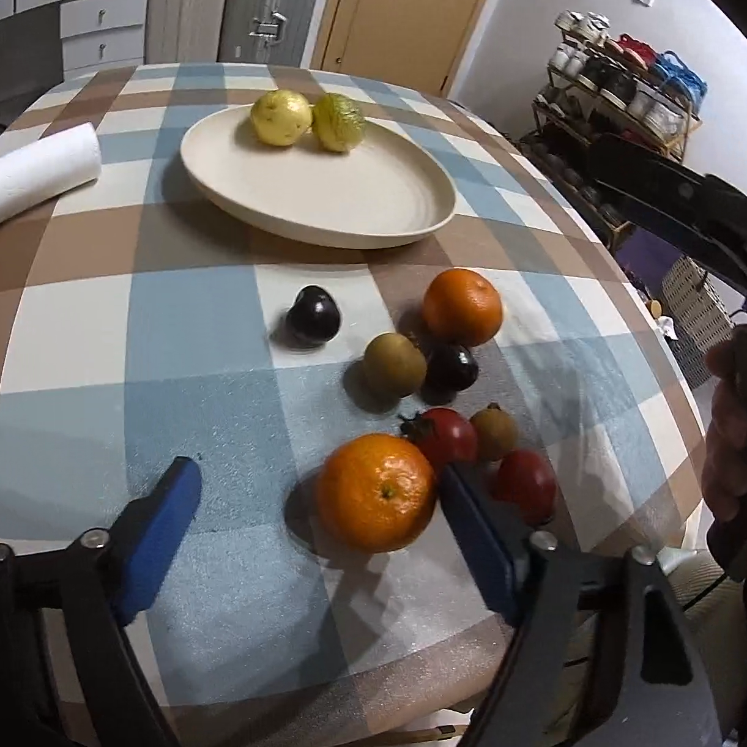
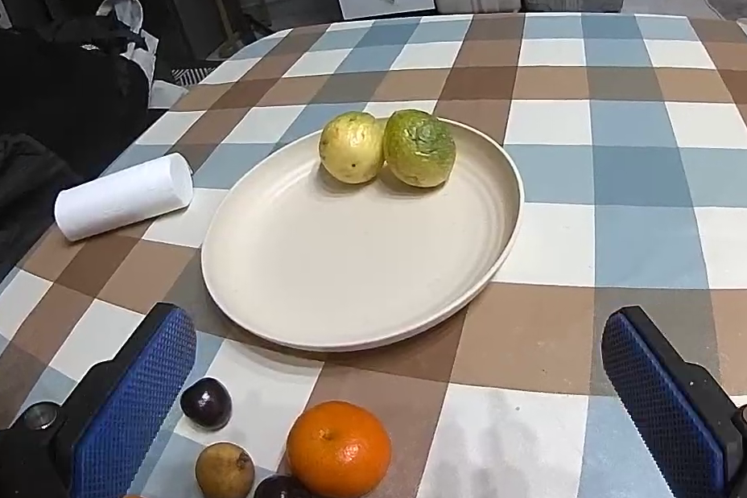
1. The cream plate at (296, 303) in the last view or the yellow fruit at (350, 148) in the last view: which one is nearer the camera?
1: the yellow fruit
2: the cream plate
2
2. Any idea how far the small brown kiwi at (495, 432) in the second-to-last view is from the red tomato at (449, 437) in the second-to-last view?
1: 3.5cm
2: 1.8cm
1
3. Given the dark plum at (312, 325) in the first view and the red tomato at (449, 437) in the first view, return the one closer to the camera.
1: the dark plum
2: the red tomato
2
